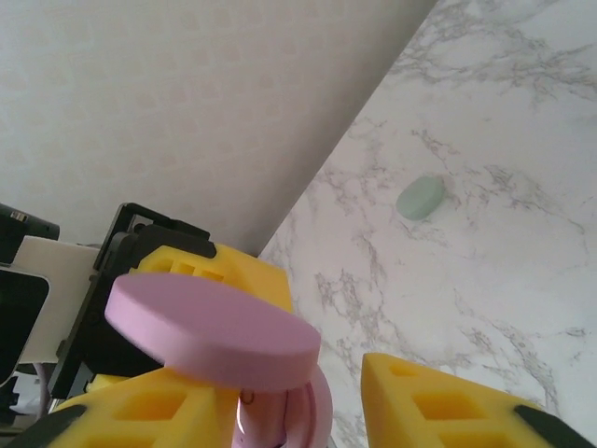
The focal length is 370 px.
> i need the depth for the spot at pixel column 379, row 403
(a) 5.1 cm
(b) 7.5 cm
(b)
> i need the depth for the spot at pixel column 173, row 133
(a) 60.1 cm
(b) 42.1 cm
(a)
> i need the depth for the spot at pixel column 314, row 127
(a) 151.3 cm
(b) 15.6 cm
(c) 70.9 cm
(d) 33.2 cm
(c)
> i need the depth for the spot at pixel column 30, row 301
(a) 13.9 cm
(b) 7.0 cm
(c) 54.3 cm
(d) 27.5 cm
(a)
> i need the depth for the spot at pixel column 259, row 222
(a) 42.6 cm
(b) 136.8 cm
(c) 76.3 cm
(c)
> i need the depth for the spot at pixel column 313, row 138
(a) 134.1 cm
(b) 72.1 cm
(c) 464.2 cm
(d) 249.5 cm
(b)
